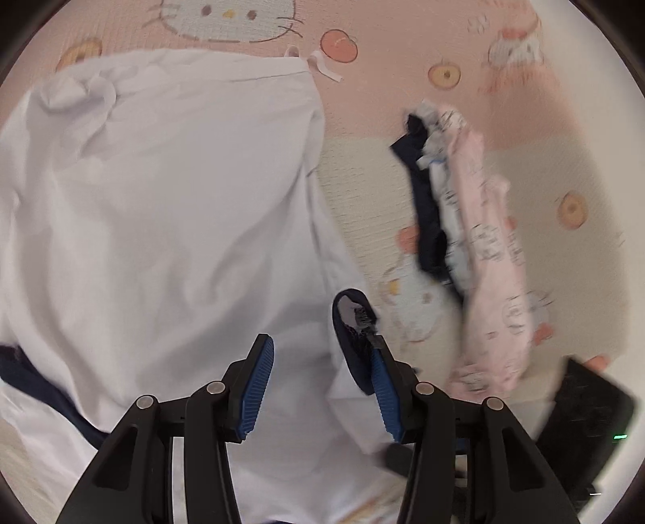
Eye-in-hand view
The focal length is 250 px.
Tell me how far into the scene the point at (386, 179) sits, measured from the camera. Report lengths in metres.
It's roughly 0.262 m from the lens.

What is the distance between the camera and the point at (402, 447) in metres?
Depth: 0.146 m.

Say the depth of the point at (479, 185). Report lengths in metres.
Roughly 0.238 m from the viewpoint.

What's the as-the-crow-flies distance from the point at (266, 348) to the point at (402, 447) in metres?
Roughly 0.138 m.

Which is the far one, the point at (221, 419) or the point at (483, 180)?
The more distant is the point at (483, 180).

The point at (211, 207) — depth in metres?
It's 0.172 m away.

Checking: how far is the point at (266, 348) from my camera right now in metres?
Roughly 0.108 m from the viewpoint.

